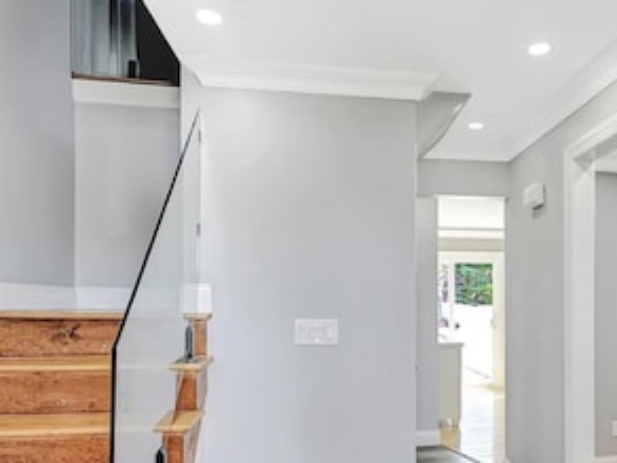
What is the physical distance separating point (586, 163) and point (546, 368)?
1.36m

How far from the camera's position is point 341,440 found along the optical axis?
2.75m

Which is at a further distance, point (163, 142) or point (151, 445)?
point (163, 142)

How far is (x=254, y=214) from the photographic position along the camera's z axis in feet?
9.71

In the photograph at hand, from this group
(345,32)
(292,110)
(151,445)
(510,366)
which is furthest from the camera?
(510,366)

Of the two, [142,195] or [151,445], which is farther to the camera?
[142,195]

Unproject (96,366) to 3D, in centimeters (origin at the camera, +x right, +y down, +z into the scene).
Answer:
(-92, 64, 254)

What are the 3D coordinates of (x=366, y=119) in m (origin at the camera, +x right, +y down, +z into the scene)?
(0.36, -0.62, 2.99)

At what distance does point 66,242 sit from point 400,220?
227 cm

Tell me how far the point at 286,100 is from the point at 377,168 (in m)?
0.61

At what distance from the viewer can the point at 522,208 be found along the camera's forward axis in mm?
3699

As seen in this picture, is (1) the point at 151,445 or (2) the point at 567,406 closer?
(1) the point at 151,445

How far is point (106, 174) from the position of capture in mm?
3977

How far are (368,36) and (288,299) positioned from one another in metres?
1.40

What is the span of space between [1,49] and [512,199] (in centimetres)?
335

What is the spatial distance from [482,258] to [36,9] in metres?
7.73

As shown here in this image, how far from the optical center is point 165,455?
7.34 feet

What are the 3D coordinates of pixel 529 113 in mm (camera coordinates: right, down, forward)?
(1514, -804, 3339)

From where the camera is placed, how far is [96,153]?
13.1 ft

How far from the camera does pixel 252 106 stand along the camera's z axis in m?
3.03

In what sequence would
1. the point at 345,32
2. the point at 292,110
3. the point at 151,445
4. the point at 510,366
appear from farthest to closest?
1. the point at 510,366
2. the point at 292,110
3. the point at 345,32
4. the point at 151,445

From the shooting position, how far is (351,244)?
2911mm

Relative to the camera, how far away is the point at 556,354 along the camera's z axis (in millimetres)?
2943
